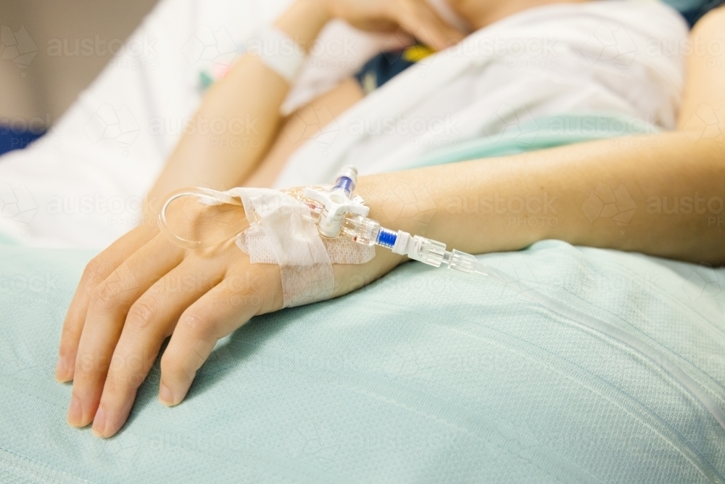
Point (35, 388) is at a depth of 296 mm.
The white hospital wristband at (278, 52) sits 562 mm from the camera.
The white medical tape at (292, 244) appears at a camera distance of 309 mm.
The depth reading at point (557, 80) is 447 mm.
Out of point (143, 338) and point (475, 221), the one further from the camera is point (475, 221).
